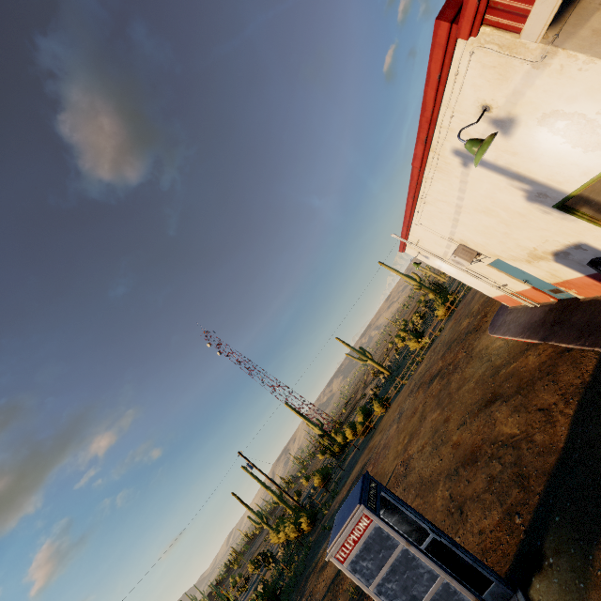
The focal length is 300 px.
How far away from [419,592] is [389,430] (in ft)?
56.5

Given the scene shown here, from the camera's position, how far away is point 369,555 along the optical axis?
430 cm

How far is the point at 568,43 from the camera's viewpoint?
2.90 metres

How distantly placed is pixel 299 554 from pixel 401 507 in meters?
24.4

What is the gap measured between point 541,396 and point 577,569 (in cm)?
373

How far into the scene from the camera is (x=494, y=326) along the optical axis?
12.8 m

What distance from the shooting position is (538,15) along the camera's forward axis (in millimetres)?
2758

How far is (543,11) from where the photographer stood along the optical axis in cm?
271

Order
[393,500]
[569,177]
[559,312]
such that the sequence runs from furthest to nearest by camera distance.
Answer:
1. [559,312]
2. [393,500]
3. [569,177]

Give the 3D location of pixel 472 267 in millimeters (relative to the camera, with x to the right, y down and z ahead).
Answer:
(5949, -1151, 10375)

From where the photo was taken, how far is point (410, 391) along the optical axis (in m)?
21.4

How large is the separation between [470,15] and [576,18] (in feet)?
3.22

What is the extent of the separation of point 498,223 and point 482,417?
5.79m

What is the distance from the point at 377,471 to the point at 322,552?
5.71 m

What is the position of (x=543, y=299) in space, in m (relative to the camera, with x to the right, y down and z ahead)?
(7.61, -0.04, 9.42)

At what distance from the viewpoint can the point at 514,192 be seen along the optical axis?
17.5 ft

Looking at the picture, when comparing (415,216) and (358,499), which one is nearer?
(358,499)

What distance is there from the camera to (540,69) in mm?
3186

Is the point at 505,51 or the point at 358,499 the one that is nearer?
the point at 505,51

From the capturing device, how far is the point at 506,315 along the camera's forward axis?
12.2 meters

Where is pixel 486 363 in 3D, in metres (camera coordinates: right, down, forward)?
(6.91, 2.35, 11.14)

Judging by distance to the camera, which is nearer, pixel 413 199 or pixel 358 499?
pixel 358 499

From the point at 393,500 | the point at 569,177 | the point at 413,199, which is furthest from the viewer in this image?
the point at 413,199
